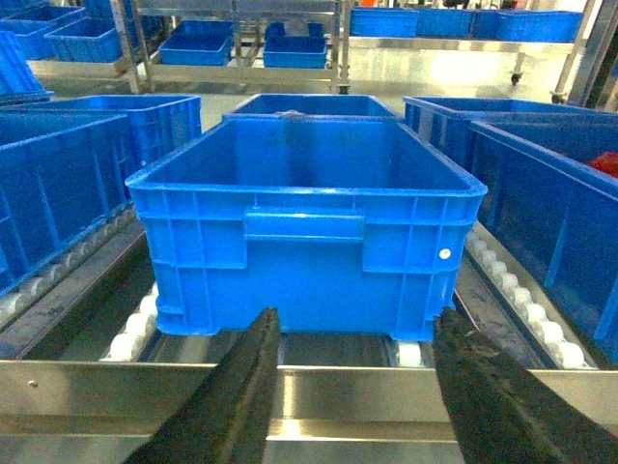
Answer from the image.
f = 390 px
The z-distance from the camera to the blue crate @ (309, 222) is 0.326 meters.
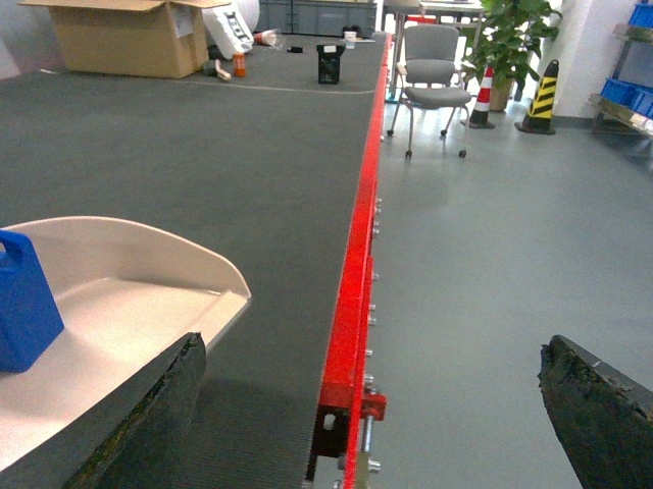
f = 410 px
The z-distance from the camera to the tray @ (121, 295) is 0.337 meters.
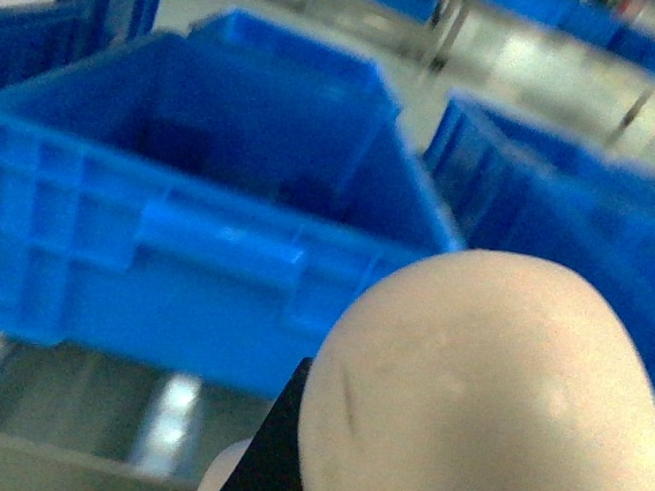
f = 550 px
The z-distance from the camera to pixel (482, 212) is 0.837 meters.
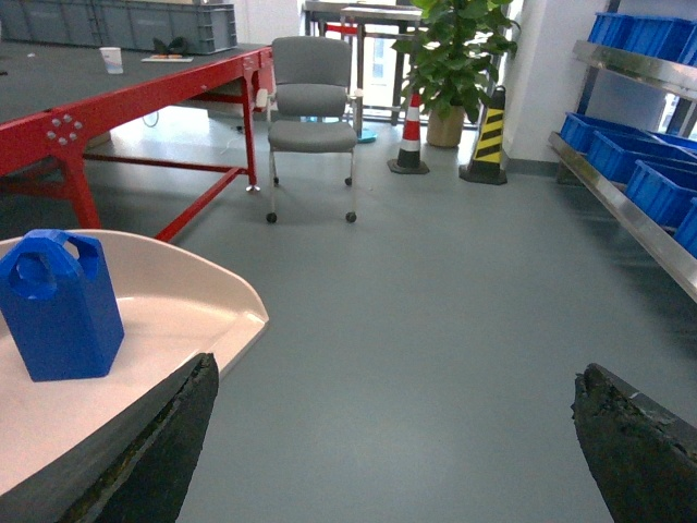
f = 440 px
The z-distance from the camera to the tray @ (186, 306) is 0.335 meters.
